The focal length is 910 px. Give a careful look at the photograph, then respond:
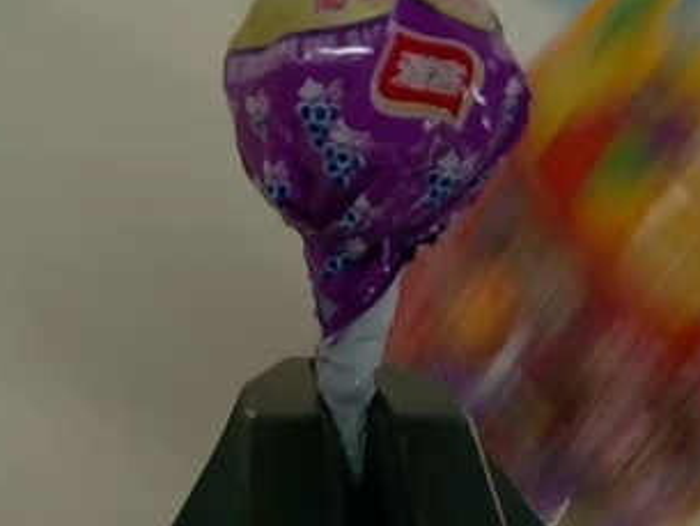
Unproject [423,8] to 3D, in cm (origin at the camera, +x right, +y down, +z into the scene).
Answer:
(0.6, -2.2, 8.1)

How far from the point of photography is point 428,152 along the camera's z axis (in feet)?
0.253

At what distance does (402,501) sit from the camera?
68 millimetres

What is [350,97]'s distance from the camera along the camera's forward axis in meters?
0.076

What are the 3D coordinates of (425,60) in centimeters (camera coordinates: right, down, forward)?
(0.6, -1.7, 7.8)

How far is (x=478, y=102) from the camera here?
0.079 meters

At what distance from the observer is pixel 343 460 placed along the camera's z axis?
0.074m

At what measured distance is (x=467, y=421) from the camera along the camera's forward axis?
0.257ft

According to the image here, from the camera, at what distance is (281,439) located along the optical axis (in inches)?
2.87

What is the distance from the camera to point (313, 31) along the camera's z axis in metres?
0.079

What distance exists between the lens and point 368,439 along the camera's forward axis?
0.080m
